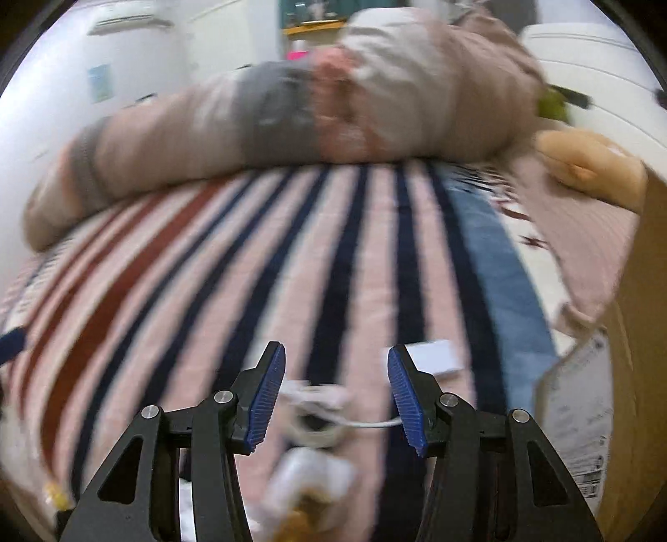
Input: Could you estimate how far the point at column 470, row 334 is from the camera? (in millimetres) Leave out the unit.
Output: 191
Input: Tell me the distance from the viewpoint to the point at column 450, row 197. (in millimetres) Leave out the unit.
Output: 353
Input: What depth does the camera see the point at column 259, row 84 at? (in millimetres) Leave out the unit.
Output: 354
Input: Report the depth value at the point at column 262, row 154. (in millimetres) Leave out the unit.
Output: 440
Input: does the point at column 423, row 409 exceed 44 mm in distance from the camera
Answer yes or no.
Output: Yes
